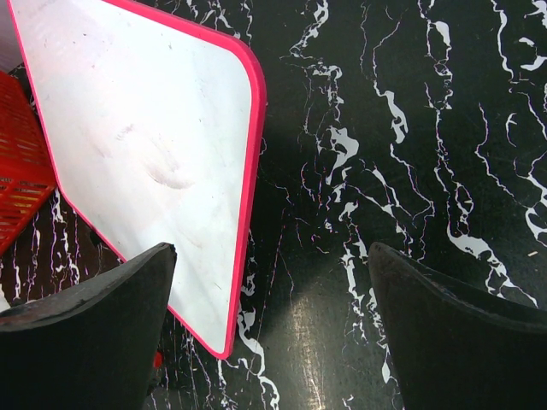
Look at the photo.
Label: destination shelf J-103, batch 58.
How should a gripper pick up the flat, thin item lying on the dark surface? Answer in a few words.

Grip it by its edge

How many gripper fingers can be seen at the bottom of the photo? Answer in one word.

Two

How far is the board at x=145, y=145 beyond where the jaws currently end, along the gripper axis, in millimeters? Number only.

119

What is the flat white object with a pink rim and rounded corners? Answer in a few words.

A white board

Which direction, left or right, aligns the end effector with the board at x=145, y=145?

left

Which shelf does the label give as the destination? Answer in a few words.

Shelf J-103

